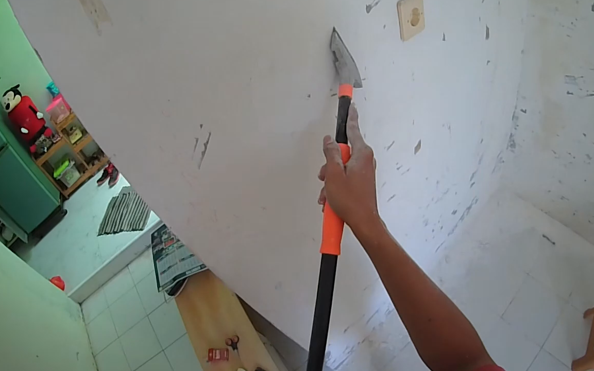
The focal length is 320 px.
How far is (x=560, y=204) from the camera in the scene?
1.35 metres

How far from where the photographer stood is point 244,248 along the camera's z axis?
0.54 meters

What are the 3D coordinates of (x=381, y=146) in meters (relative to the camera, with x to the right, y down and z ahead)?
(0.182, -0.083, 0.667)

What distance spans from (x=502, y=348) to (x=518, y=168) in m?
1.02

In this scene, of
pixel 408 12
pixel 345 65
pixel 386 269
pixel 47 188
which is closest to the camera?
pixel 386 269

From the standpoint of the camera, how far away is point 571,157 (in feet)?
3.77

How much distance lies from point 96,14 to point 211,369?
1311mm

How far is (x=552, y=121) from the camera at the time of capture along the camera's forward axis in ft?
3.79

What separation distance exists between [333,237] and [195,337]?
1150 millimetres

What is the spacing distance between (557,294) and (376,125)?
156.1 cm

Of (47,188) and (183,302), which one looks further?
(47,188)

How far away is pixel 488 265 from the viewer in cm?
146.1

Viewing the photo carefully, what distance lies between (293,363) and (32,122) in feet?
9.77

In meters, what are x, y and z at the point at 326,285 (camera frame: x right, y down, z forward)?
(0.038, 0.130, 0.396)

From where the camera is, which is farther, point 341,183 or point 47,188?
point 47,188

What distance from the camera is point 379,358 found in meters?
1.31

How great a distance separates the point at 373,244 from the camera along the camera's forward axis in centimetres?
37.7

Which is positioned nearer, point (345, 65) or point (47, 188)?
point (345, 65)

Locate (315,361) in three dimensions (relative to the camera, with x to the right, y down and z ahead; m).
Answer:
(0.023, 0.228, 0.365)

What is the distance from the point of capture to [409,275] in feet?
1.20

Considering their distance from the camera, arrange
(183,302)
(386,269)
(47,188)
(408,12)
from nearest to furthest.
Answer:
(386,269) < (408,12) < (183,302) < (47,188)

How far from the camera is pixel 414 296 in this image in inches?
14.33

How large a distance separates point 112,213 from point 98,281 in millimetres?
589
